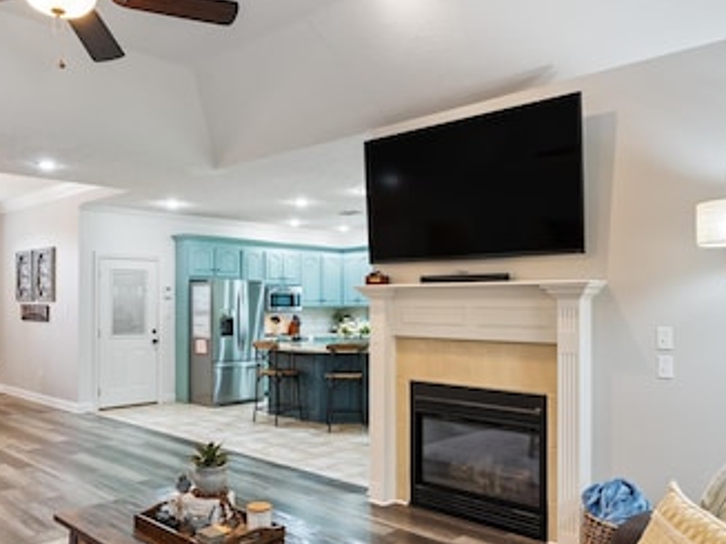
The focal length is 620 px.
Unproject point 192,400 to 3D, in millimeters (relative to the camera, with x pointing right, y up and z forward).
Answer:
(-2460, -1839, 8526)

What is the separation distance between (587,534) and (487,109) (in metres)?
2.52

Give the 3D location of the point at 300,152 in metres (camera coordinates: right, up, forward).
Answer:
(-0.53, 0.97, 5.06)

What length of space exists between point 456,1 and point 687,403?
2.46 meters

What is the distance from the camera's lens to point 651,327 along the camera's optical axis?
356 centimetres

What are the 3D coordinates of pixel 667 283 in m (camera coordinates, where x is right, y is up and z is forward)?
(1.59, -0.07, 3.51)

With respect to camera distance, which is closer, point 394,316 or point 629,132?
point 629,132

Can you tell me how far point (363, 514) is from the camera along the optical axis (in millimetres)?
4172

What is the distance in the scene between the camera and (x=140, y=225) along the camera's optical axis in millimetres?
8190

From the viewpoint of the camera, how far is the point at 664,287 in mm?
3521

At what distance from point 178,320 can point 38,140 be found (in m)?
4.33

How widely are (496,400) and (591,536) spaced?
105 cm

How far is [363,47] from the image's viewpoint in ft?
13.0

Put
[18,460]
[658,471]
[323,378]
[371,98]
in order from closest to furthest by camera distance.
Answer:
[658,471], [371,98], [18,460], [323,378]

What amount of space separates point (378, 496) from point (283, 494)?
72cm

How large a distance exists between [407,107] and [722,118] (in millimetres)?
1792

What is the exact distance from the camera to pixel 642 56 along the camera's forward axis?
3.61 metres

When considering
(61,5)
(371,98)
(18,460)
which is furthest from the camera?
(18,460)

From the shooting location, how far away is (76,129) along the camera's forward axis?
4.63 metres

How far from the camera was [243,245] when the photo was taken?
9424 millimetres

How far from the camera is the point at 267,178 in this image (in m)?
6.13

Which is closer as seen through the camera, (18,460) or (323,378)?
(18,460)
